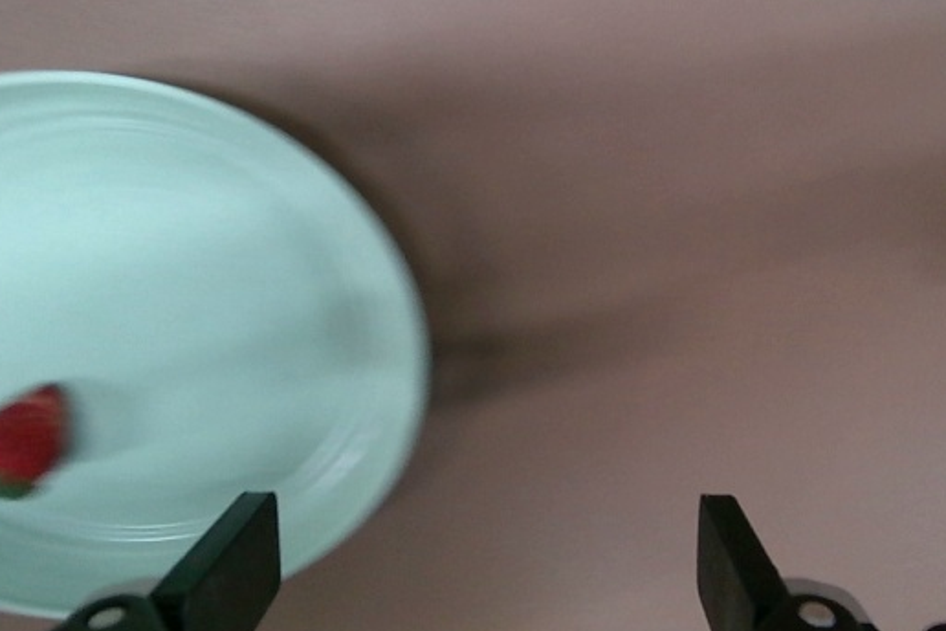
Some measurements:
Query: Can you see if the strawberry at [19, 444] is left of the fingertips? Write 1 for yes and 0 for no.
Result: 1
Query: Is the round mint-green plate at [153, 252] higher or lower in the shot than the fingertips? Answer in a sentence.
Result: In the shot, the round mint-green plate at [153, 252] appears higher than the fingertips.
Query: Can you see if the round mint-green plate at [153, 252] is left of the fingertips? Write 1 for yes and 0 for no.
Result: 1
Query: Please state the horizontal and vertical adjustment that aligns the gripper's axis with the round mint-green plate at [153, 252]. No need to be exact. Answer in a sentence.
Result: Aligning the claw with the round mint-green plate at [153, 252] in the gripper's frame takes 12 centimetres left and 5 centimetres up.
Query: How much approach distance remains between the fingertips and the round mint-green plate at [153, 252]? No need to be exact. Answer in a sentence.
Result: Only counting the approach direction, the round mint-green plate at [153, 252] is forward of the fingertip plane by 8 centimetres.
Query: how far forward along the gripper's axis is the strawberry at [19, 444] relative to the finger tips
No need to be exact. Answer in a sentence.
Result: Measured along the approach axis, the fingertips are short of the strawberry at [19, 444] by 7 centimetres.
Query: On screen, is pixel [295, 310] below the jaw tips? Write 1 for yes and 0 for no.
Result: 0.
